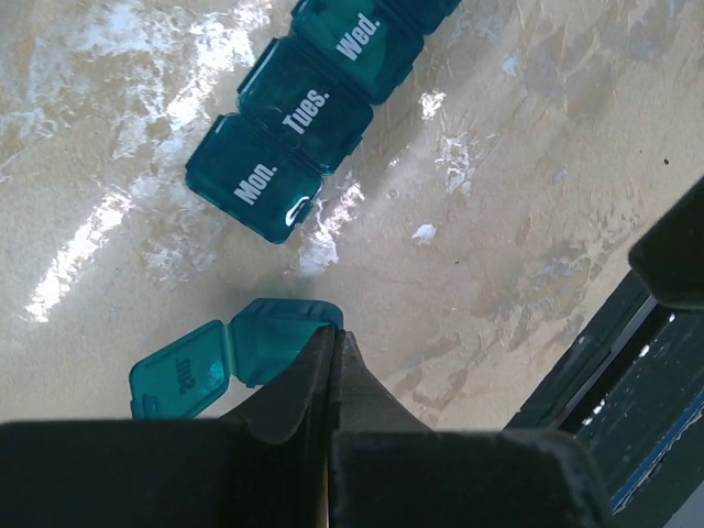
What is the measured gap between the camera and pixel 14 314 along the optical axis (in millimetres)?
152

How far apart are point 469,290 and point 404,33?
112mm

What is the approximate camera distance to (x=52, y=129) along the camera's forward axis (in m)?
0.140

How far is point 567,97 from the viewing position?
0.186m

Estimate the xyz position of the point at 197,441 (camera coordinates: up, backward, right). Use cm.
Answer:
(-1.3, -3.2, -1.2)

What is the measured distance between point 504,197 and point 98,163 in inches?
6.33

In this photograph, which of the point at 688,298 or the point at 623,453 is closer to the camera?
the point at 688,298

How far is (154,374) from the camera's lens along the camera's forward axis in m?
0.124

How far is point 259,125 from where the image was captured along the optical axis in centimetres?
13.4

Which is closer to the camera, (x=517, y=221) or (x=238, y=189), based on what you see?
(x=238, y=189)

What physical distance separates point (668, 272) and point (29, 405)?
0.204m

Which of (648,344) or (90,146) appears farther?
(648,344)

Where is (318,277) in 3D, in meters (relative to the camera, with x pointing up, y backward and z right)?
(-0.004, -0.178, -0.017)

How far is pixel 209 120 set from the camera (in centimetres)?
15.2

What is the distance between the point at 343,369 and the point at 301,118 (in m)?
0.081

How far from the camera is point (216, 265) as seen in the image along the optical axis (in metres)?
0.166

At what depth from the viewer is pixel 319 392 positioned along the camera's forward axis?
0.291ft
